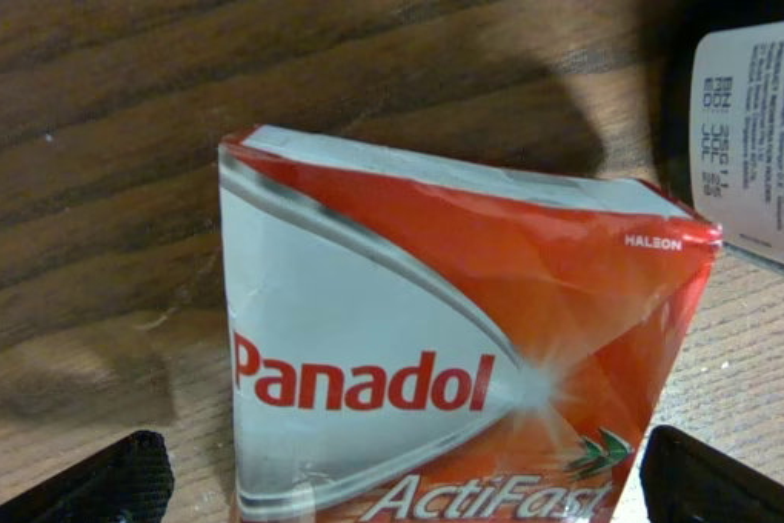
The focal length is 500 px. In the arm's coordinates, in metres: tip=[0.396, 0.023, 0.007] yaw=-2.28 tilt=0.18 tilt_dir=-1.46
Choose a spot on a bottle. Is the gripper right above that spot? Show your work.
Bottle: at (770, 109)
Where the gripper would land: (389, 455)
Offset right in the image ≈ 0.054 m
Offset up in the image ≈ 0.063 m
Image right, in the arm's axes = (cos(yaw), sin(yaw)) = (cos(-2.28), sin(-2.28)) = (-0.651, -0.759)
Image up, in the arm's axes = (-sin(yaw), cos(yaw)) = (0.759, -0.651)
Move = offset right × image right + offset up × image up = 0.054 × (-0.651, -0.759) + 0.063 × (0.759, -0.651) = (0.013, -0.082) m
Goal = tip + move = (0.396, 0.023) + (0.013, -0.082) = (0.409, -0.059) m
Length of the move = √(0.013² + (-0.082)²) = 0.083 m
Lined up (within 0.02 m)? 0.083 ≥ 0.02, so no
